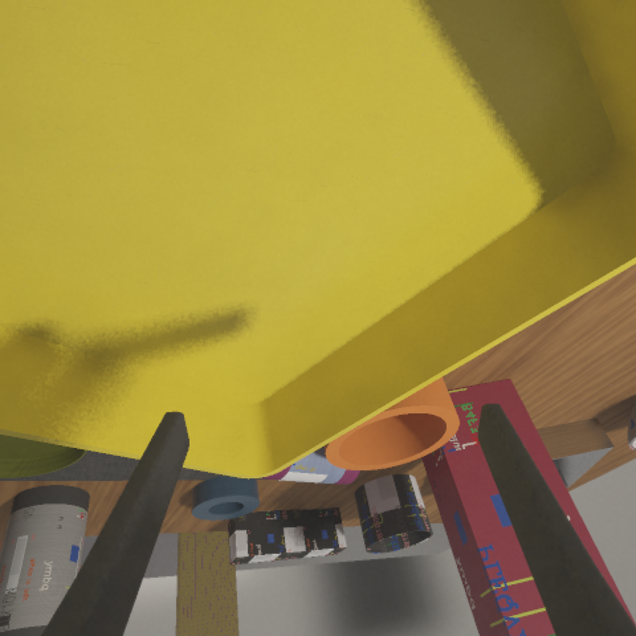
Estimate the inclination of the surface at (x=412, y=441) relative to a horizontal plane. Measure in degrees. About 90°.
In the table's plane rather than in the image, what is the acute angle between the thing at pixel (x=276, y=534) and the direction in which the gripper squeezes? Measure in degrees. About 27°.
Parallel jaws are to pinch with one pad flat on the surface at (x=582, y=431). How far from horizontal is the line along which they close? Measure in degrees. About 0°.
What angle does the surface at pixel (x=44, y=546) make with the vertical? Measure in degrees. About 0°.
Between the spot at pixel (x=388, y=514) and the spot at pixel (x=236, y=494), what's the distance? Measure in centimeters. About 17cm.
